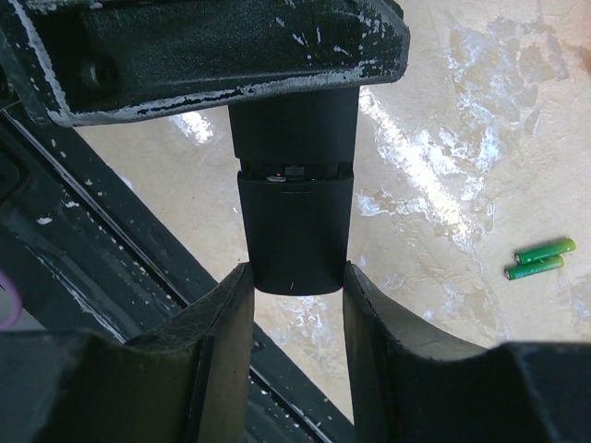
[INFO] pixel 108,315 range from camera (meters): 0.317
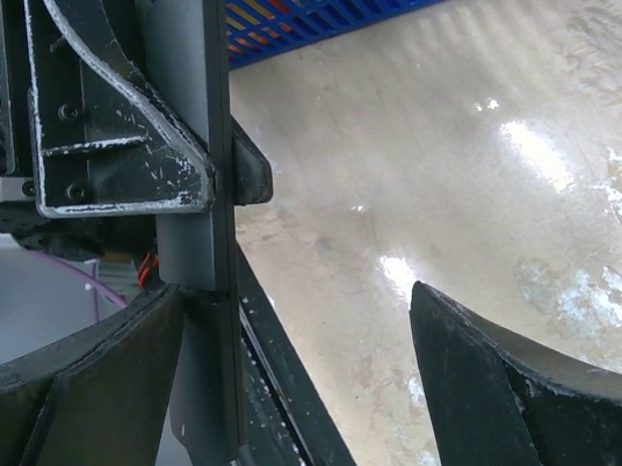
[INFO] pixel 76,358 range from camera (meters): 0.083
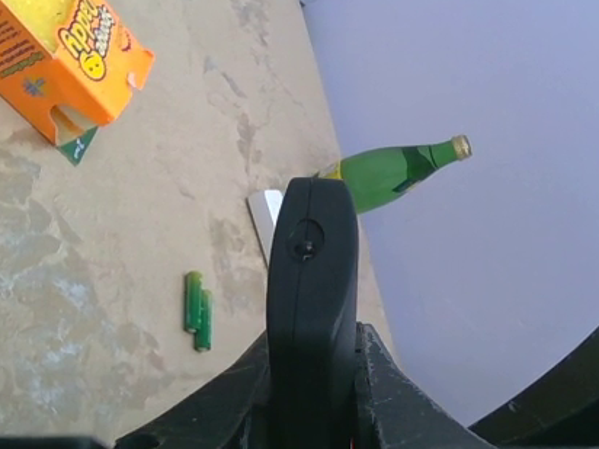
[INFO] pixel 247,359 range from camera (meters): 0.114
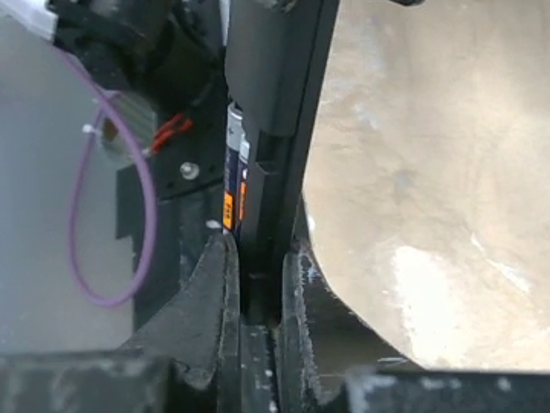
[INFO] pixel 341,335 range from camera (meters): 0.086
